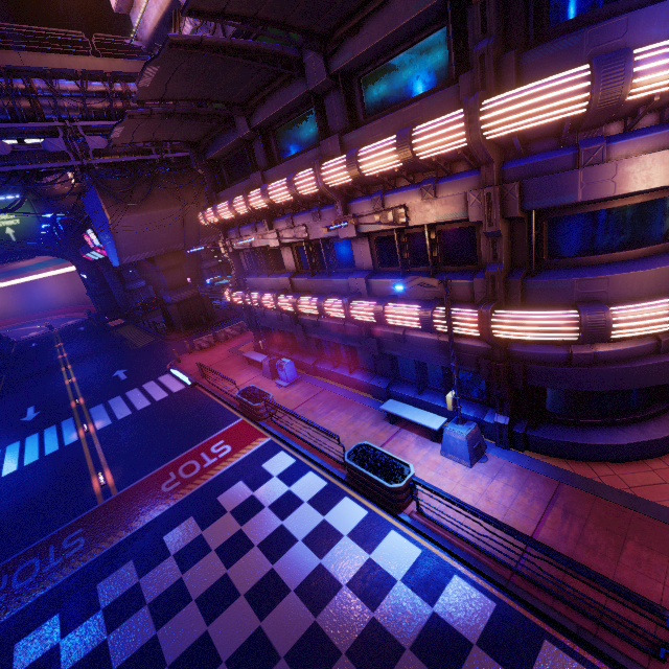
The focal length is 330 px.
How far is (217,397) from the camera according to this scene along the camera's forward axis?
60.2 ft

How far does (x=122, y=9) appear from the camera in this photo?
584 inches

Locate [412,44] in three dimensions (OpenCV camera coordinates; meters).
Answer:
(2.02, -7.51, 8.66)

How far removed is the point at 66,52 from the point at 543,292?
278 feet

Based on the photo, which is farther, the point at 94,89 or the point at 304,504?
the point at 94,89

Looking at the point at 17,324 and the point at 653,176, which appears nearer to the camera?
the point at 653,176

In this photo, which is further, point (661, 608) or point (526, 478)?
point (526, 478)

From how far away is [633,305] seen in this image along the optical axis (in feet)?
23.8

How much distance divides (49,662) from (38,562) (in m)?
3.90

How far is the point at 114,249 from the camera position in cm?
2809

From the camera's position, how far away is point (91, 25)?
58750mm

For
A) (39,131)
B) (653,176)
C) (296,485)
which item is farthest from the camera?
(39,131)

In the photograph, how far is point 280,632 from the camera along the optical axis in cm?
733

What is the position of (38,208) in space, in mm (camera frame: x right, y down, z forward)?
(-41002, -17428, 46281)

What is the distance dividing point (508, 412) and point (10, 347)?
6025 cm

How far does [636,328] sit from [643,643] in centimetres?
580

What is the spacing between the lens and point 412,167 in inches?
348

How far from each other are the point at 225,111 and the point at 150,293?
4893cm

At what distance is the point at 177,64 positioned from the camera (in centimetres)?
934

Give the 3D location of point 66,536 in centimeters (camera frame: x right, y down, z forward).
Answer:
(-909, 685, 1134)

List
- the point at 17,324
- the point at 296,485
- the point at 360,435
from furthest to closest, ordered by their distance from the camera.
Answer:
1. the point at 17,324
2. the point at 360,435
3. the point at 296,485

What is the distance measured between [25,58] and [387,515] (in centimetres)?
2816

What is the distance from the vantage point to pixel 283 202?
13273mm
